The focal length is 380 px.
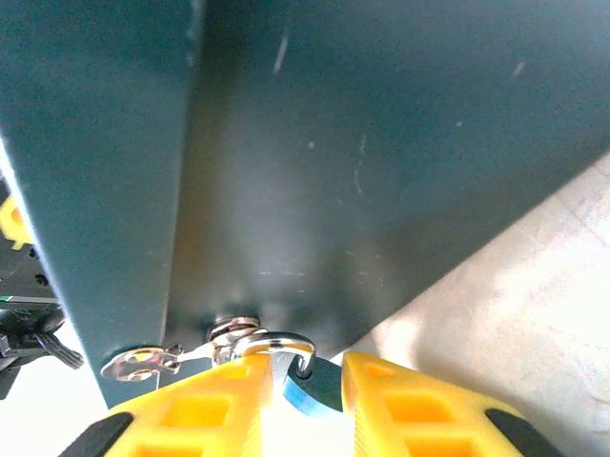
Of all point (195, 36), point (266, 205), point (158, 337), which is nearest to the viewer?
point (195, 36)

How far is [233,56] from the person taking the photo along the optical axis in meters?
0.041

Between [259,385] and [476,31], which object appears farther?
[259,385]

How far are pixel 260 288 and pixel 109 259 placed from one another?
0.111ft

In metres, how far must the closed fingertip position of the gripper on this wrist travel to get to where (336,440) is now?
0.057

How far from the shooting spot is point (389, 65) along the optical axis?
4.5 centimetres

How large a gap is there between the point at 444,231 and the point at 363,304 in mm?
33

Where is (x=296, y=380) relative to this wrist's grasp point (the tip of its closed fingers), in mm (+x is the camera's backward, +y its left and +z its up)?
(-13, 3, -8)

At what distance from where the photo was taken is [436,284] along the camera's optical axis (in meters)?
0.091

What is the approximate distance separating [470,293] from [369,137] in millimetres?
46

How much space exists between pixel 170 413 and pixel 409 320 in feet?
0.205

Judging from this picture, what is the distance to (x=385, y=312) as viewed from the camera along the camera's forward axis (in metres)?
0.105

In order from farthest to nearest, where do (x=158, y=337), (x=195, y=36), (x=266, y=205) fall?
(x=158, y=337), (x=266, y=205), (x=195, y=36)

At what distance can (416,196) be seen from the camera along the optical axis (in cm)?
6.6

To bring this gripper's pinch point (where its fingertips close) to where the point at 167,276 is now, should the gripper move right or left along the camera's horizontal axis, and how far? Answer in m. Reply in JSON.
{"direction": "left", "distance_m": 0.026}

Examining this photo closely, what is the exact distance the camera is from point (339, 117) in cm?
5.0

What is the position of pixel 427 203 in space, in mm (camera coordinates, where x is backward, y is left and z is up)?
(-67, -23, 5)

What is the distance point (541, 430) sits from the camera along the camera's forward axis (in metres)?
0.065

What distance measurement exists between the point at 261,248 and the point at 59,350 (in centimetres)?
21.0

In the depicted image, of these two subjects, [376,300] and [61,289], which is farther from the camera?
[376,300]

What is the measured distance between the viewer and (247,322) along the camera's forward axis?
9.5cm

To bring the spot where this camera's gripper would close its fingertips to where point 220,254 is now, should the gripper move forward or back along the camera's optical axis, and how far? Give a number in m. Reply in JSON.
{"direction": "back", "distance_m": 0.021}

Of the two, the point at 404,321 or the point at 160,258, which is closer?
the point at 160,258

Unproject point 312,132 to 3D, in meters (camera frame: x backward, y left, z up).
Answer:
(-0.052, -0.002, 0.013)

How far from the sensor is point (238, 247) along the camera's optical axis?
0.071 m

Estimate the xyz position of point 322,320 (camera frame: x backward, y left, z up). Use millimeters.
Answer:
(-104, -6, -25)

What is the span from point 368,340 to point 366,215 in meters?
0.062
